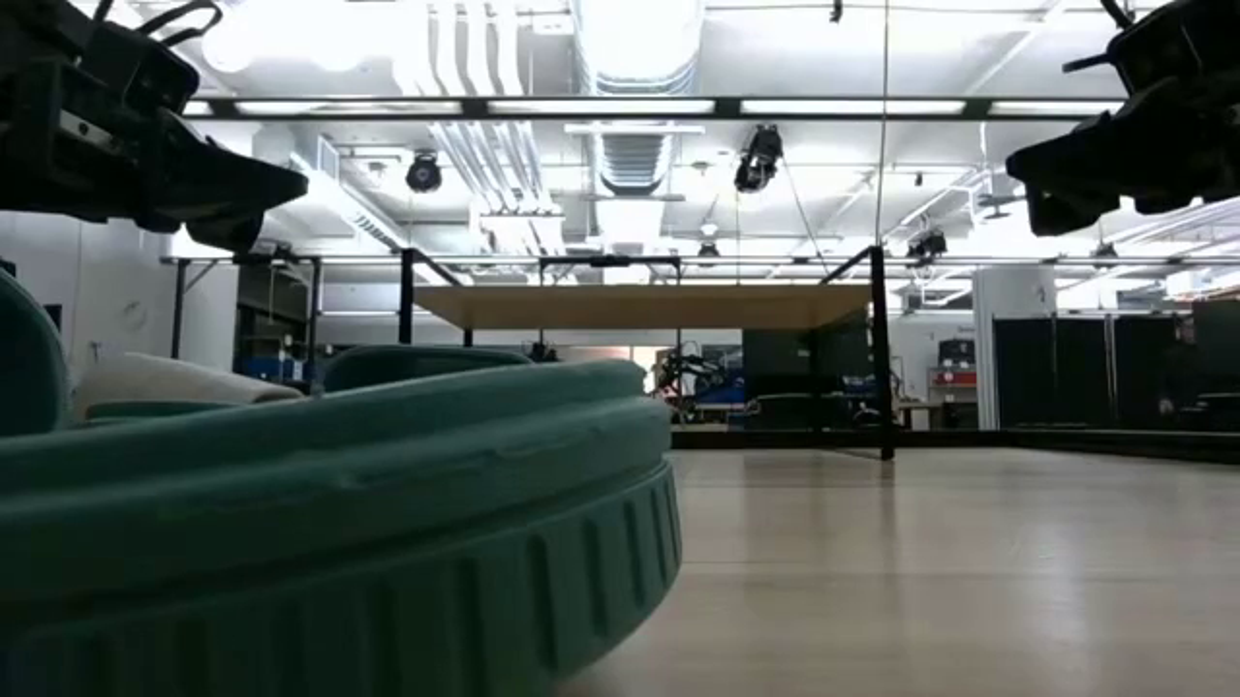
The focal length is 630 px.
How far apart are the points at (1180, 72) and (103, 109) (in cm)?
60.9
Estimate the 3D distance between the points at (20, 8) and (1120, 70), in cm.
66.2
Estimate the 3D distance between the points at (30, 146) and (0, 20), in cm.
15.2
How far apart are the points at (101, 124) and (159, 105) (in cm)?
4.5
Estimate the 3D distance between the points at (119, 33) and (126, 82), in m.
0.03
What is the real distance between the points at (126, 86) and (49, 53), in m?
0.07
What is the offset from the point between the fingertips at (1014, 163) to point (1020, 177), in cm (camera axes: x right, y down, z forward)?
0.4, 0.7, 0.1
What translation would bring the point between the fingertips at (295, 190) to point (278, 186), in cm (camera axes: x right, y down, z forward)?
-0.7, -0.1, -0.6
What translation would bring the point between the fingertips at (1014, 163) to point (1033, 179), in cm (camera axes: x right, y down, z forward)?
1.1, 0.9, 0.1
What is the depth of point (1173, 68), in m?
0.36
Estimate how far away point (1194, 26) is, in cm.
34.1
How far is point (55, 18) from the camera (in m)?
0.39
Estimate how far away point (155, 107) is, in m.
0.39
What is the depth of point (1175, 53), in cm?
35.3
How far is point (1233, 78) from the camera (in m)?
0.34
